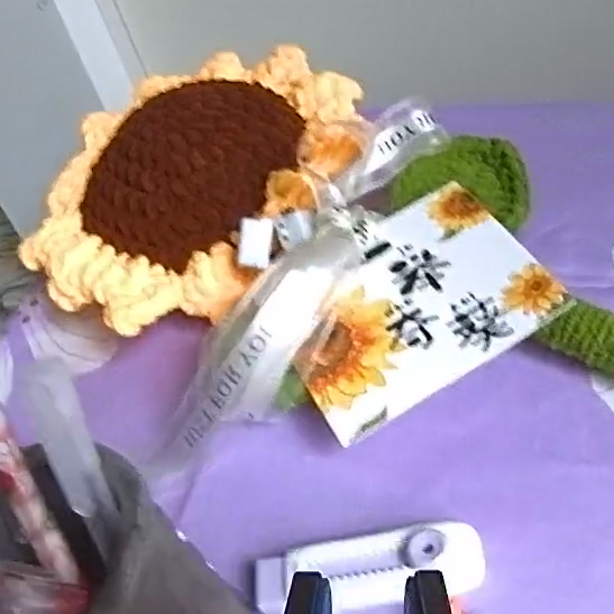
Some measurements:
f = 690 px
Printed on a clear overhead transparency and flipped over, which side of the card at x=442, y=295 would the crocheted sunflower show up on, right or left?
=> right
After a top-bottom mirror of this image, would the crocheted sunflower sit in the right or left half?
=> left
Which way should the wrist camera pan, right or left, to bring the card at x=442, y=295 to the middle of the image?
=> right
